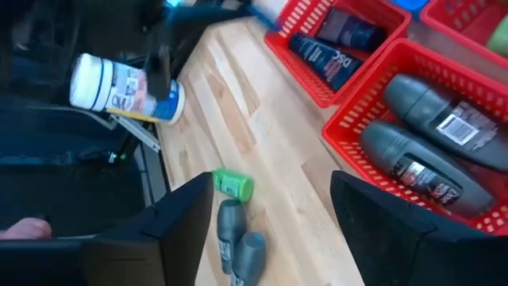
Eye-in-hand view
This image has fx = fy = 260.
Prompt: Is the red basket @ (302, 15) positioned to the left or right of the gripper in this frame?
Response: Going by the photo, right.

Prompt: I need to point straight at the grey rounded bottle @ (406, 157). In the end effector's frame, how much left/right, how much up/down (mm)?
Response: You'd move 121 mm right and 33 mm down.

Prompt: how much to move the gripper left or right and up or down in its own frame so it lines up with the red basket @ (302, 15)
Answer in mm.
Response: It's 55 mm right and 93 mm up in the gripper's frame.

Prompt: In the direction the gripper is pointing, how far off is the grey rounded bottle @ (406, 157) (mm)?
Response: 105 mm more.

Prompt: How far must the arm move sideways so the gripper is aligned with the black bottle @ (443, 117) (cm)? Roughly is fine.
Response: Close to 14 cm right.

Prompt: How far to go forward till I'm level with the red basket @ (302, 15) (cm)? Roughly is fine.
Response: 28 cm ahead.

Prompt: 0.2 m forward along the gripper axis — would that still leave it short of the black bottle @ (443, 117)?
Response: No

